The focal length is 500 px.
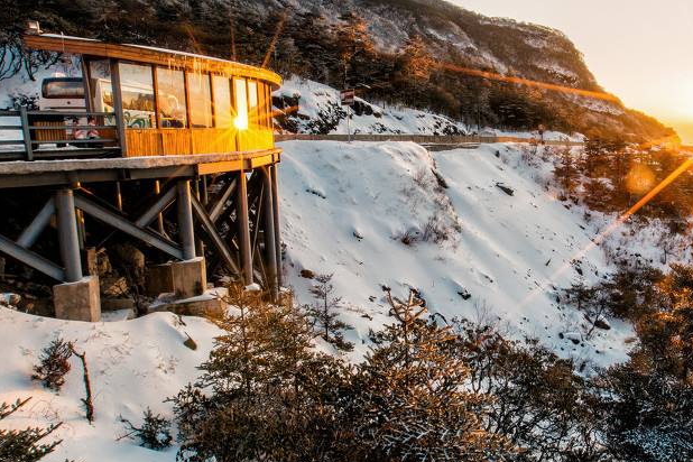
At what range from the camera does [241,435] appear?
6433mm

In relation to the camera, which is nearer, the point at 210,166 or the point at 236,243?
the point at 210,166

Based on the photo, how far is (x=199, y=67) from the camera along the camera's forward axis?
43.7 feet

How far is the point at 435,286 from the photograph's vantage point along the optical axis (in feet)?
73.2

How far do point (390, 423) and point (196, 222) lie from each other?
948 cm

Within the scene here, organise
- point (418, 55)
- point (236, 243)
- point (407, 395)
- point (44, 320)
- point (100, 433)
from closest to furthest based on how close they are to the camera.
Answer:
point (407, 395)
point (100, 433)
point (44, 320)
point (236, 243)
point (418, 55)

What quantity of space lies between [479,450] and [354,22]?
4827cm

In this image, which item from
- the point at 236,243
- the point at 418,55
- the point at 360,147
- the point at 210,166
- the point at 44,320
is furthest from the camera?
the point at 418,55

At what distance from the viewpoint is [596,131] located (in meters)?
51.1

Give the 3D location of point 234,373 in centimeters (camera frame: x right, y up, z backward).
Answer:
(-148, -211, -804)

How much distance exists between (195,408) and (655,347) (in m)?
11.1

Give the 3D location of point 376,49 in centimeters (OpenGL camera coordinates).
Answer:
(411, 2050, -5725)

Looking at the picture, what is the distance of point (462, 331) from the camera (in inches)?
738

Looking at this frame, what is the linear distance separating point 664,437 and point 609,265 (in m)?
20.4

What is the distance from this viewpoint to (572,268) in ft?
87.0

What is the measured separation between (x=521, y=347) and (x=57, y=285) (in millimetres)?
14744

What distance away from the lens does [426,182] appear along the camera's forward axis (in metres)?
27.2

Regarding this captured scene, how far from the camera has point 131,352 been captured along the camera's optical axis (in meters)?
10.3

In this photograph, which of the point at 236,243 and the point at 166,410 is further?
the point at 236,243

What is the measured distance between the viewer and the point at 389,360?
742 centimetres

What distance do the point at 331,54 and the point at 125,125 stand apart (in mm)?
36781

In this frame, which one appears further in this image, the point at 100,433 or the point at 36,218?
the point at 36,218

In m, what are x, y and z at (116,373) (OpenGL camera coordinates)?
(-3.62, -2.40, -9.66)
